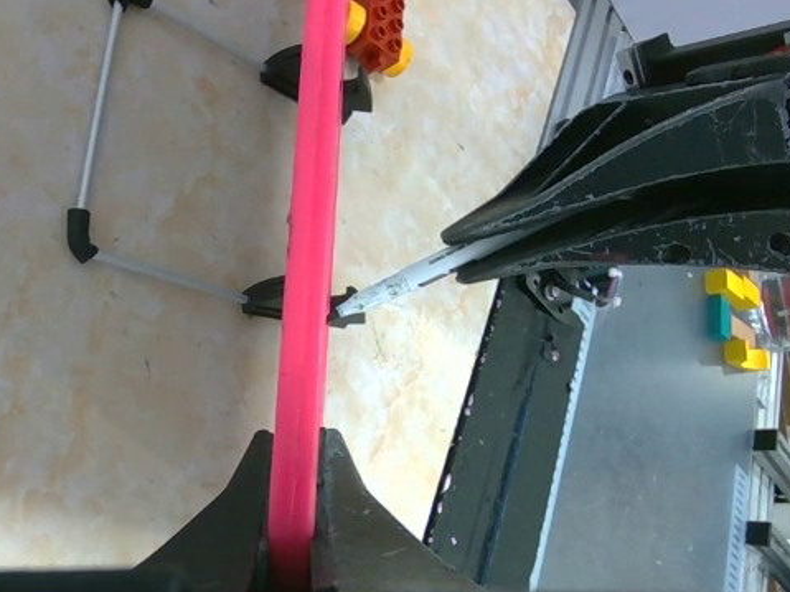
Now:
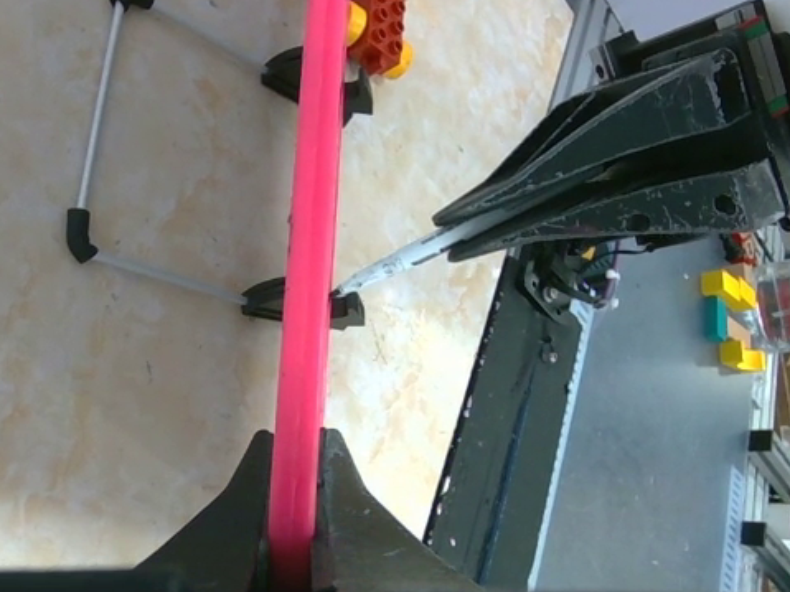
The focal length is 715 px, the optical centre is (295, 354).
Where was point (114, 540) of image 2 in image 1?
[113, 537]
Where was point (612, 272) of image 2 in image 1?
[615, 271]
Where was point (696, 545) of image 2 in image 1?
[700, 544]
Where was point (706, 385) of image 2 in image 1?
[710, 383]
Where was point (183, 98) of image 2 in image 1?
[182, 96]
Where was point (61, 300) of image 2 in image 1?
[60, 298]
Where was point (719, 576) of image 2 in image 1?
[724, 576]
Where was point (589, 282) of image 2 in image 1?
[592, 281]
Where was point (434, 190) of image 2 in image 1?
[435, 188]
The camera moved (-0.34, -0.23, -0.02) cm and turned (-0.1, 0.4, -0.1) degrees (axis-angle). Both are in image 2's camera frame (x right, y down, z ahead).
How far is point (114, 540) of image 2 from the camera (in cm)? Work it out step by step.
In image 1: (113, 537)
Lens distortion: small
Corrected for the turn = (113, 537) rotated by (0.1, -0.4, 0.1) degrees = (107, 536)
Parallax in x = 107 - 114 = -7 px, too small to triangulate
Depth by eye ≈ 33.9 cm
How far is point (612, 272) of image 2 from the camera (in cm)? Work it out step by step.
In image 1: (615, 271)
Lens distortion: small
Corrected for the turn = (615, 271) rotated by (0.1, -0.4, 0.1) degrees = (609, 271)
Parallax in x = 609 - 612 = -3 px, too small to triangulate
Depth by eye ≈ 69.3 cm
